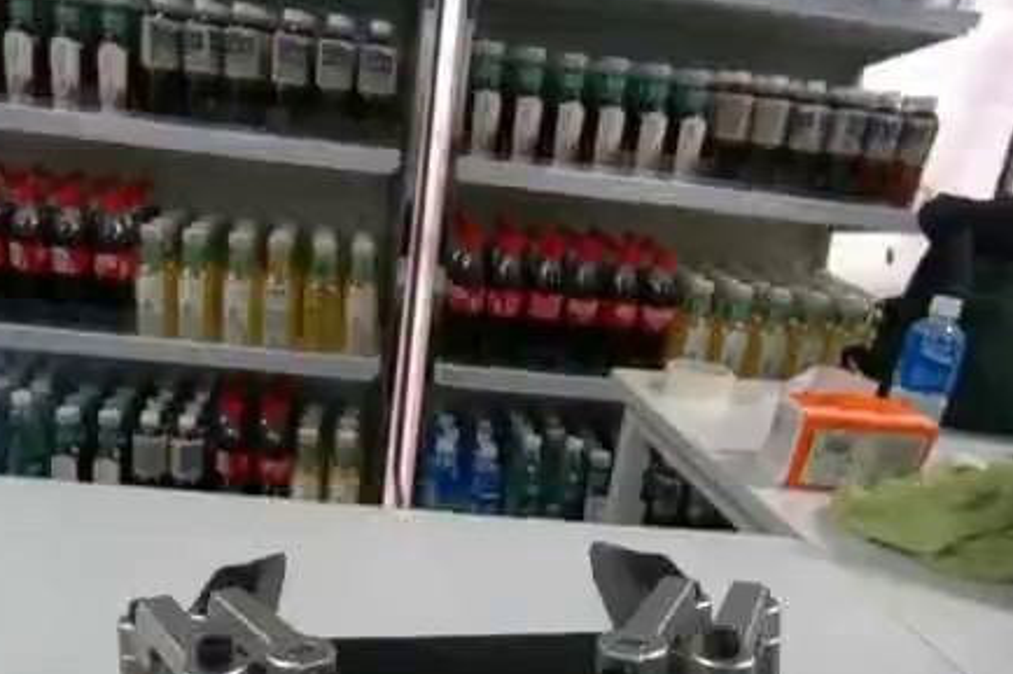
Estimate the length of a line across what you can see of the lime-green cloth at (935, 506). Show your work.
Actual size: about 9.3 cm
Edge pixels: (935, 467), (935, 567)
Size in the image = 567 - 467 = 100 px
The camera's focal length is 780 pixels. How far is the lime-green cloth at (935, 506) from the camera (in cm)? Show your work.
Distance = focal length * actual size / size in the image = 780 * 9.3 / 100 = 72.5 cm
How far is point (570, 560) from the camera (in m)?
0.609
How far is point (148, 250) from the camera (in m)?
1.319
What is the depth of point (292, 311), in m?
1.355
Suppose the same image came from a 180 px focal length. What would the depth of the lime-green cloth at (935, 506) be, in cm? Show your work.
Distance = focal length * actual size / size in the image = 180 * 9.3 / 100 = 16.7 cm
